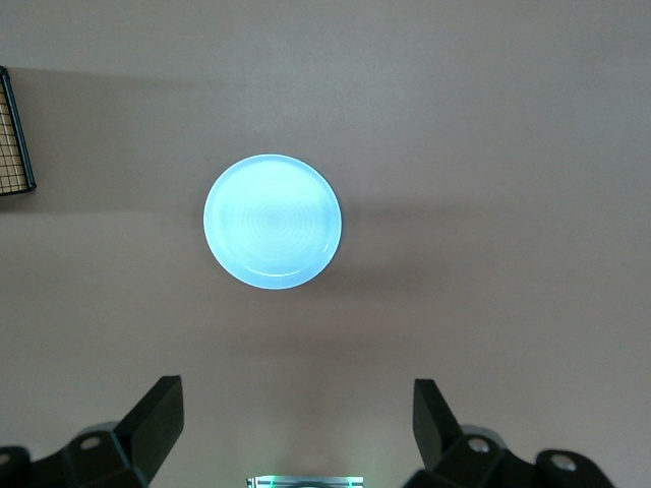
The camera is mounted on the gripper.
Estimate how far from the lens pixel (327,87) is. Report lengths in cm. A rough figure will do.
Close to 50 centimetres.
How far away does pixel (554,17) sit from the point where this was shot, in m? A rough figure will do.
0.47 metres from the camera.
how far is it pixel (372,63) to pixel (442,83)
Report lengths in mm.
Just about 92 millimetres.
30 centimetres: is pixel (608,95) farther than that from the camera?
Yes.
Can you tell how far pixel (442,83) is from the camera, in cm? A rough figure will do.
Approximately 49 centimetres.
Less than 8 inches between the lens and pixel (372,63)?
No.
